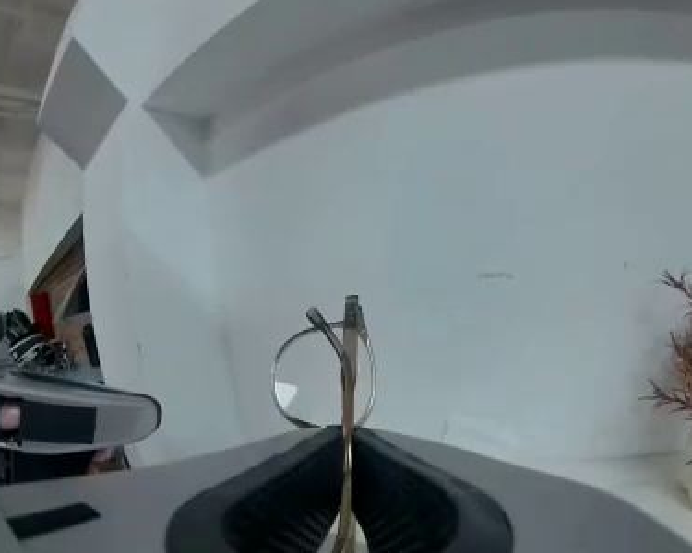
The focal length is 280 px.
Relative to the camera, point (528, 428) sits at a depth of 32.3 cm.
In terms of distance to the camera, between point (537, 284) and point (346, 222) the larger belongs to point (346, 222).
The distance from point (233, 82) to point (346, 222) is 38.9 cm.
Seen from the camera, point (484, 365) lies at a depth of 35.4 cm.
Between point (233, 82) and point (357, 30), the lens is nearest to point (357, 30).
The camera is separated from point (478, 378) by 35.9 cm.
